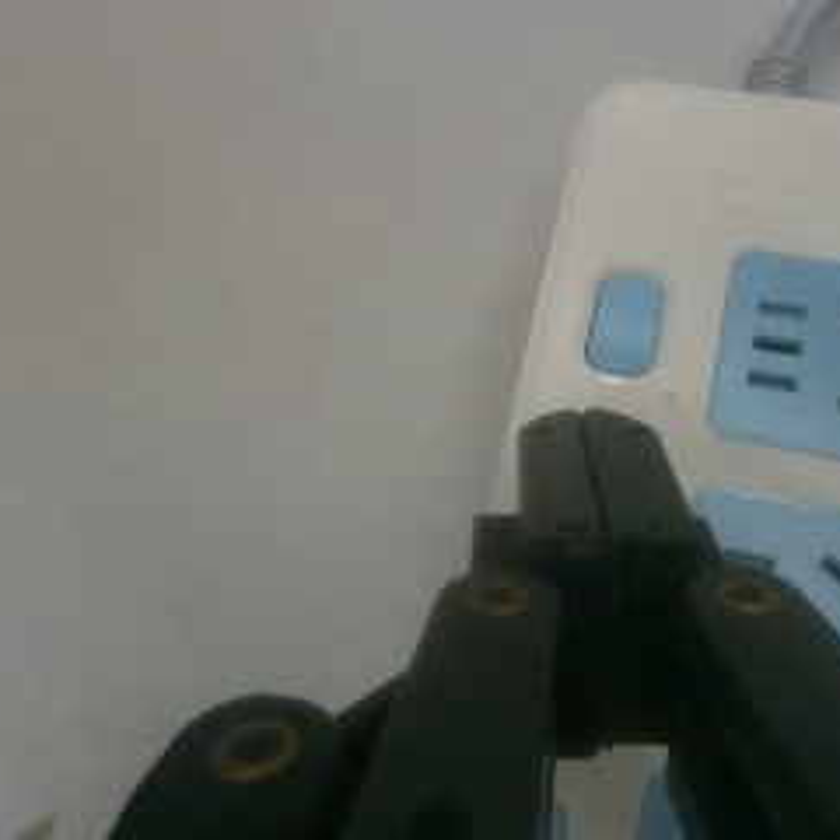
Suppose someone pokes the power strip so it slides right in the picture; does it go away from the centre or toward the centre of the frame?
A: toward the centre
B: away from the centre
B
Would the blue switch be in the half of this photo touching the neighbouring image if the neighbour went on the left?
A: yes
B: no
B
